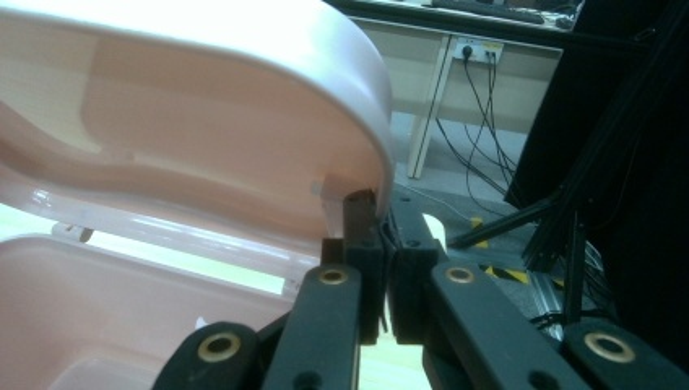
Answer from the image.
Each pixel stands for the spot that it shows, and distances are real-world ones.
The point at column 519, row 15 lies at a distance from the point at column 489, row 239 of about 0.765m.
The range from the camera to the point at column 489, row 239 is 1.326m.
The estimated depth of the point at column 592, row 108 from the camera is 1.036m.
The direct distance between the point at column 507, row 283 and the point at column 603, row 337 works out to 1.253m.
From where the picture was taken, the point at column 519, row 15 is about 1.088m away.
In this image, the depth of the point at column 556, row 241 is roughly 1.151m.
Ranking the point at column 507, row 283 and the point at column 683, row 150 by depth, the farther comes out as the point at column 507, row 283.
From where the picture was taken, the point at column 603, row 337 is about 0.055m away.
